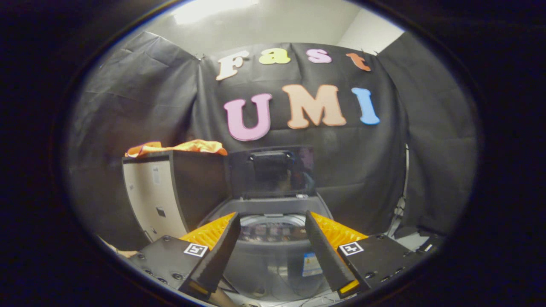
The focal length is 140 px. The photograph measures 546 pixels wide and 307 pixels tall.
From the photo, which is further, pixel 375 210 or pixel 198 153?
pixel 375 210

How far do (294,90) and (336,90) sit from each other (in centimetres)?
27.6

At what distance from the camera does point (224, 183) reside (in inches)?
22.61

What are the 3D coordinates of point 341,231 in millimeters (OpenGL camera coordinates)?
(56, -72, -95)

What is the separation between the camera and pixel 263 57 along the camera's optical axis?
0.78 metres

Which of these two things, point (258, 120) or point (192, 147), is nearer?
point (192, 147)

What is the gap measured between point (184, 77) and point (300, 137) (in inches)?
39.14

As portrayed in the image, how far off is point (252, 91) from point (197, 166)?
65.9cm

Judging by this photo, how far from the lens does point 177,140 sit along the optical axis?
0.75m

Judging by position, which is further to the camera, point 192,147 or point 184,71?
point 184,71

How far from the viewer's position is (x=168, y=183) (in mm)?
304

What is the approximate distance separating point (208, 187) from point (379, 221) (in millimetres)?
1159

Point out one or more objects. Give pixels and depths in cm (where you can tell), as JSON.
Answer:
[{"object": "box", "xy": [170, 192], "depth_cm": 30.3}, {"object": "washing machine", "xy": [273, 238]}]

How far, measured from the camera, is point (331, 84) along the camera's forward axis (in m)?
0.74

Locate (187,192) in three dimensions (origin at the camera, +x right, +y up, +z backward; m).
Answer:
(-0.249, -0.107, -0.324)

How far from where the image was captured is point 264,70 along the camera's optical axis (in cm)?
77.8

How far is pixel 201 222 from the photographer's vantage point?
34.7 centimetres

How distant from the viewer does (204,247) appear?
64 millimetres
